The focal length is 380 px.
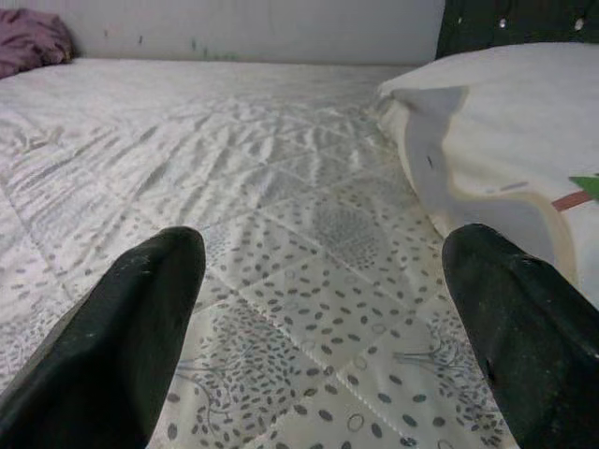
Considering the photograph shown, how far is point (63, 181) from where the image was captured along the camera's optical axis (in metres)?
0.476

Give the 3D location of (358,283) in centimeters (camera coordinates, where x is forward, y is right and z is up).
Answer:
(31.9, 4.8, -5.0)

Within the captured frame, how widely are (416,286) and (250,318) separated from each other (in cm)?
14.2

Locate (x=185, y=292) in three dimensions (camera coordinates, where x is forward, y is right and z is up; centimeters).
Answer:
(9.1, -2.8, -1.6)

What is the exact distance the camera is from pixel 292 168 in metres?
0.523

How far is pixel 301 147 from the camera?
0.599 meters

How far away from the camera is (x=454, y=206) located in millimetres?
314

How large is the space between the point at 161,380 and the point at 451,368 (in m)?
0.224

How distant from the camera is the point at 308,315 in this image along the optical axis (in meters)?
0.284

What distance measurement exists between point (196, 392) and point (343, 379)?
0.089 metres

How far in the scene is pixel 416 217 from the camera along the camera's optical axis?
423mm

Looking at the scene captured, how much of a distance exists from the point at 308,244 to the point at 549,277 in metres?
0.298

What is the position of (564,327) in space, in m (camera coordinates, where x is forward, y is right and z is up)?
(0.060, 0.042, -0.016)

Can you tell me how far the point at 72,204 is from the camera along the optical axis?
0.424m

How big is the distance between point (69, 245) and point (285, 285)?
0.209 metres

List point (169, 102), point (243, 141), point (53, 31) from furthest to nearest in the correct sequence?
point (53, 31) → point (169, 102) → point (243, 141)

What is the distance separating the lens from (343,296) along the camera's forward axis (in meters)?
0.304

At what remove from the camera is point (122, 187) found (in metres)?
0.462

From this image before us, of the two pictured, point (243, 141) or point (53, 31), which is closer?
point (243, 141)

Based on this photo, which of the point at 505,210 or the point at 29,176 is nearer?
the point at 505,210

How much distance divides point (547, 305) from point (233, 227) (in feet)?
1.116

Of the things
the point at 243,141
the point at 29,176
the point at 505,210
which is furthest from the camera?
the point at 243,141

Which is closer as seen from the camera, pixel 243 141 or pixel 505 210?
pixel 505 210
